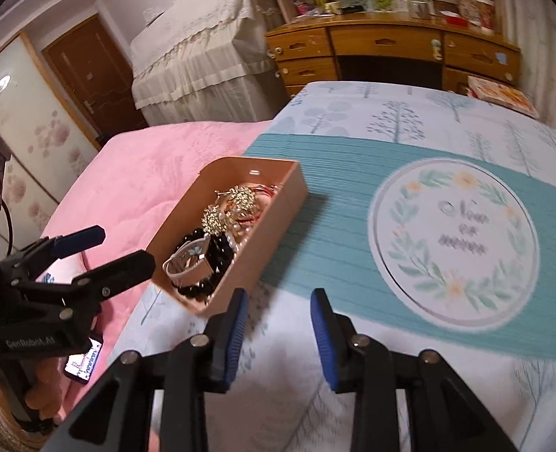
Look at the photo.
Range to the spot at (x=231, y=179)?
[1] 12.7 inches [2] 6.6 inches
1
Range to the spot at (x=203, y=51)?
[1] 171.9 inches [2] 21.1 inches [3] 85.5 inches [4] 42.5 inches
4
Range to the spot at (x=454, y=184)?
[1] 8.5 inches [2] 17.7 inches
1
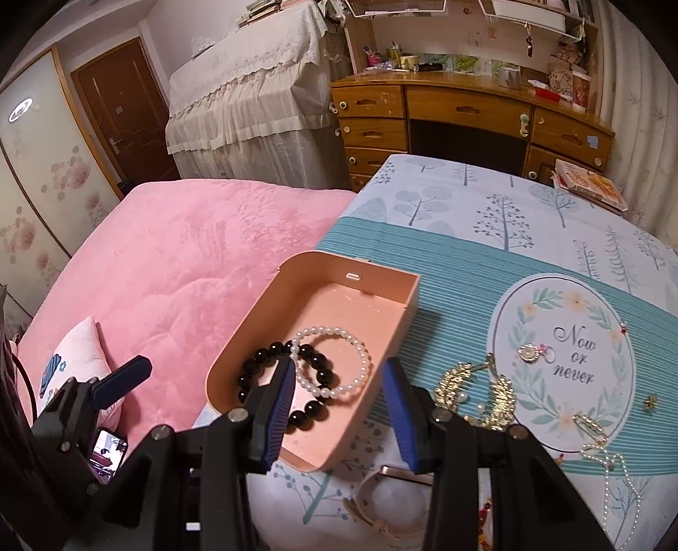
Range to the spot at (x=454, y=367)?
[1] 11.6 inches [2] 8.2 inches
2
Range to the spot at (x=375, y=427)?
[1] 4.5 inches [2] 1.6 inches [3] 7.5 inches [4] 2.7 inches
3
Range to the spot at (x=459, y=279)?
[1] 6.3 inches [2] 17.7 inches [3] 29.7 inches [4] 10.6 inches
4
